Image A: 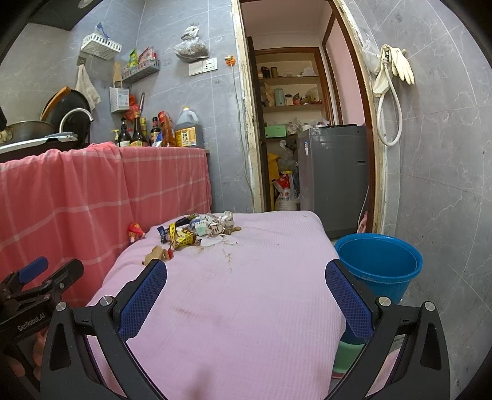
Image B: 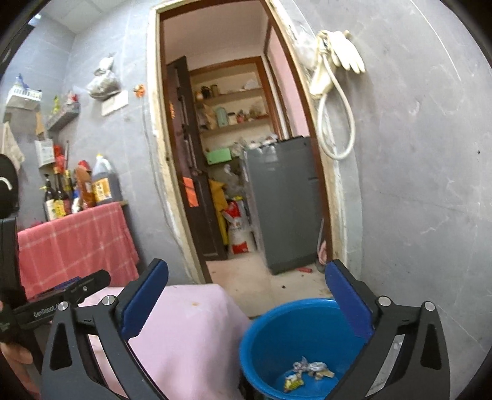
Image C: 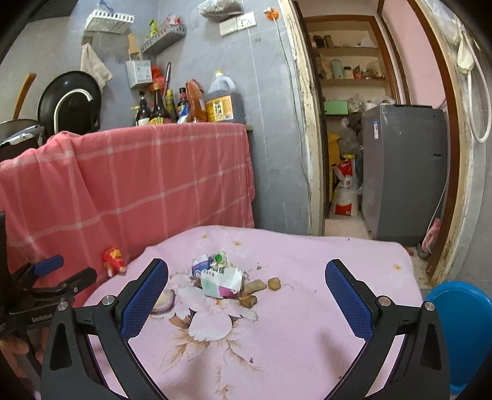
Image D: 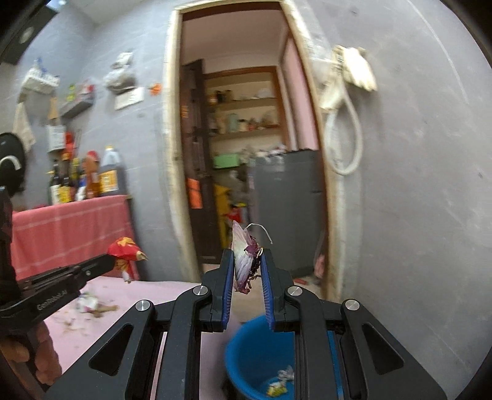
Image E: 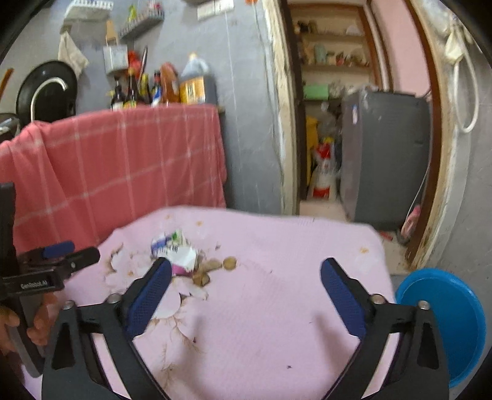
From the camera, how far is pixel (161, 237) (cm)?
24.7
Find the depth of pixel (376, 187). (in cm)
88.2
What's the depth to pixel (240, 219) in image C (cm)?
64.4
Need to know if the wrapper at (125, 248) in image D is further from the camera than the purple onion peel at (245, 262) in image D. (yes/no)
yes
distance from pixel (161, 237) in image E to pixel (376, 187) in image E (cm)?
109.1
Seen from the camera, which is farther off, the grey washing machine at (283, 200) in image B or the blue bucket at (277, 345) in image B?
grey washing machine
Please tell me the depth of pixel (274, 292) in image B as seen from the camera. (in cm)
105.7
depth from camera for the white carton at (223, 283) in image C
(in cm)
21.0
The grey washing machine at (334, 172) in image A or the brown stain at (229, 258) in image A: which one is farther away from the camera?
grey washing machine
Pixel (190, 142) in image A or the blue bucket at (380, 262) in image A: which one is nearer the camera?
blue bucket at (380, 262) in image A
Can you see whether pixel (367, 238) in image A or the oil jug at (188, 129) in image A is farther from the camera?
oil jug at (188, 129) in image A
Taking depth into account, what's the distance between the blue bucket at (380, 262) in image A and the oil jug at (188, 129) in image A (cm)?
99.7
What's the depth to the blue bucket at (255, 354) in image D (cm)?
33.6
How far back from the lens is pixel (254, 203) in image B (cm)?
118.3
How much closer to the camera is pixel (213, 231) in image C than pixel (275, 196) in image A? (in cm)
153.6
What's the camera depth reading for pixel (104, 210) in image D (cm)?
57.7
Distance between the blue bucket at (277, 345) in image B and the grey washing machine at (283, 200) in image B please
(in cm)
88.6
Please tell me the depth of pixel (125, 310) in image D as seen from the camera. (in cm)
29.0
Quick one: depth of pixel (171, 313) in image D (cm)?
6.2
